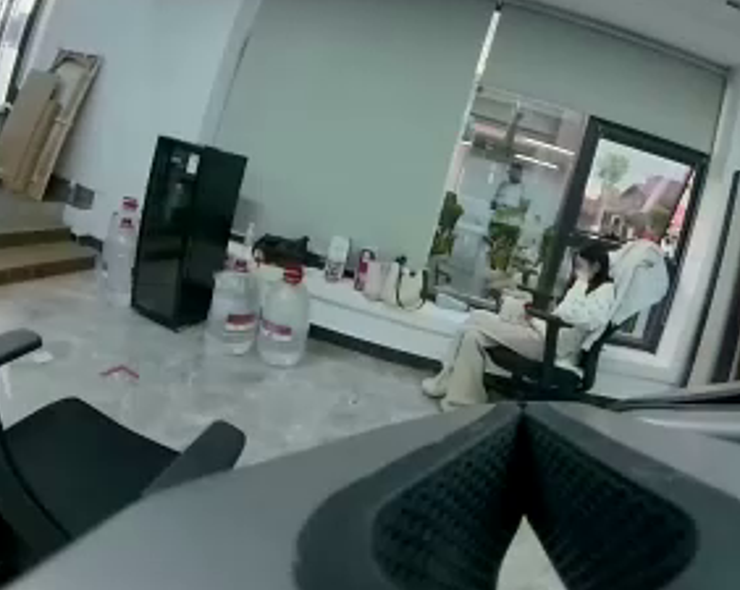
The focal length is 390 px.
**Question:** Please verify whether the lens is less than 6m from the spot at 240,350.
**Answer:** yes

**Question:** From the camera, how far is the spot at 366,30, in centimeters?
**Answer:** 246.9cm

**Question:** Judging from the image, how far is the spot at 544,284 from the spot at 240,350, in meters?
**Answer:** 1.972m

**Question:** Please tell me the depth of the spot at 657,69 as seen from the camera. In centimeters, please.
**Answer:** 194.5cm

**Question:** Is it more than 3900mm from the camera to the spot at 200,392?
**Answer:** no

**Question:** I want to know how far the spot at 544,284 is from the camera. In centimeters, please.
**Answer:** 257.0cm

